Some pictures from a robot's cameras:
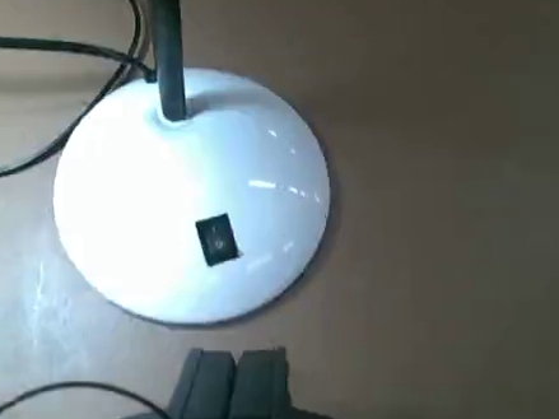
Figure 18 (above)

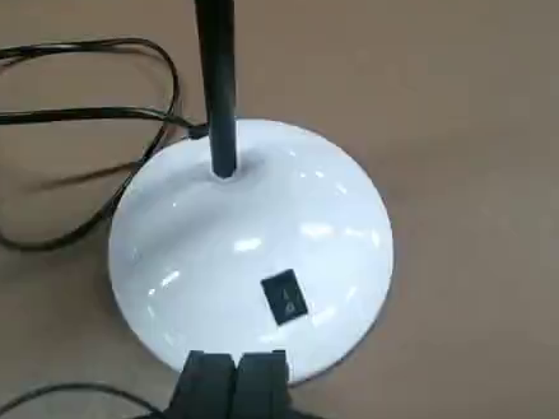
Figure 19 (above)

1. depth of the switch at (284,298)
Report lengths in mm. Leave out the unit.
224
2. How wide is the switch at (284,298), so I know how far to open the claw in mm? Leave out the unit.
16
